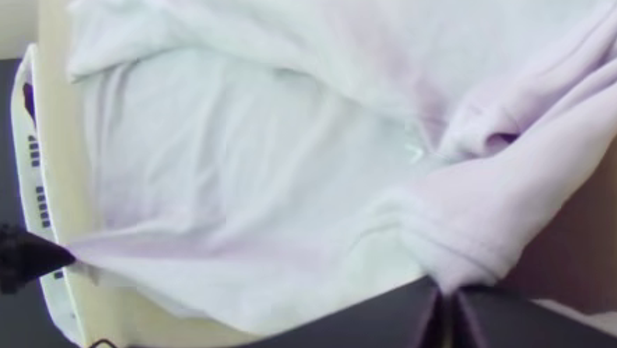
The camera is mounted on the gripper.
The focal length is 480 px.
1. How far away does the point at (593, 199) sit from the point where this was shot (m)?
0.174 metres.
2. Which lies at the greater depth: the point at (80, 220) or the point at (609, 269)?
The point at (80, 220).
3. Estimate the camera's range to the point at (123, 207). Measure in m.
0.499 metres.
